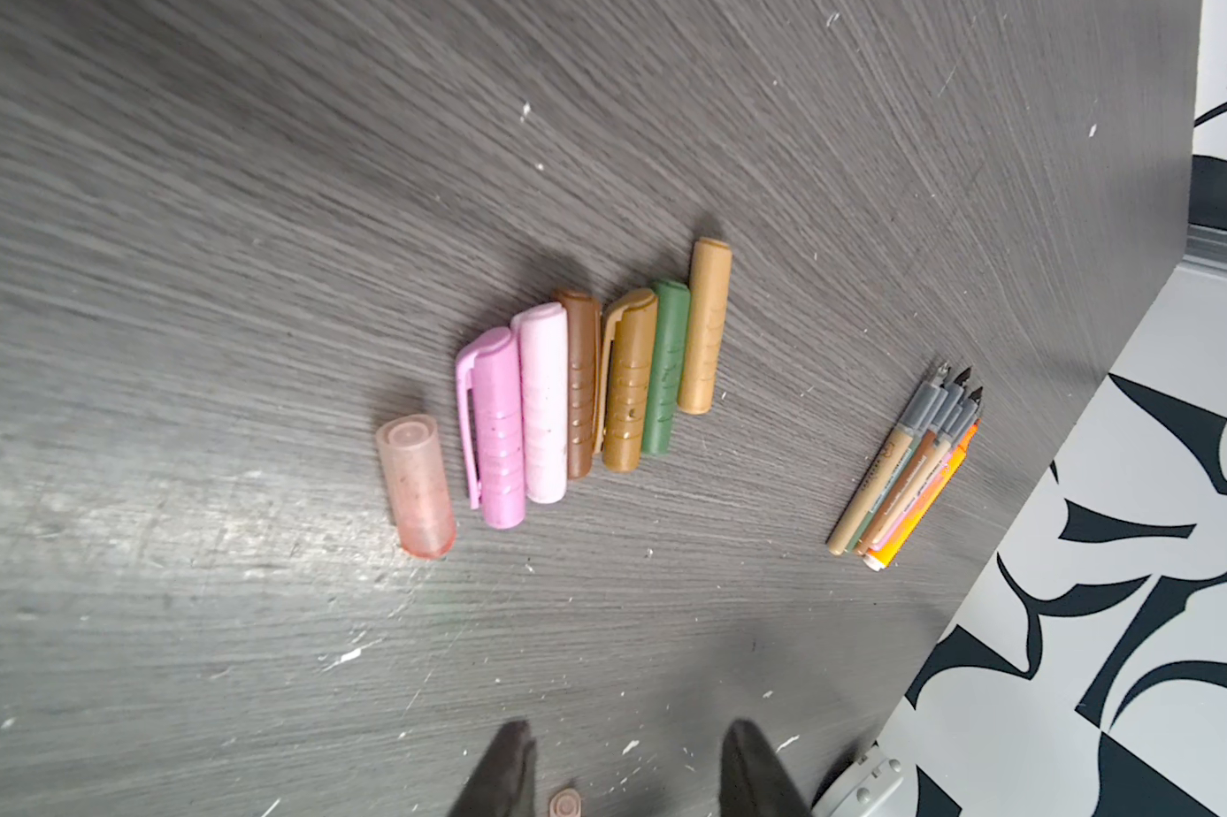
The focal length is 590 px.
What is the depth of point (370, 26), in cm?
11.9
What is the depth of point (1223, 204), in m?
0.587
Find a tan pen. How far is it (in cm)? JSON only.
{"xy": [629, 324], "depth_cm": 18.1}
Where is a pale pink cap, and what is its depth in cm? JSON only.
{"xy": [410, 454], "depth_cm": 15.0}
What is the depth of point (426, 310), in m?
0.151
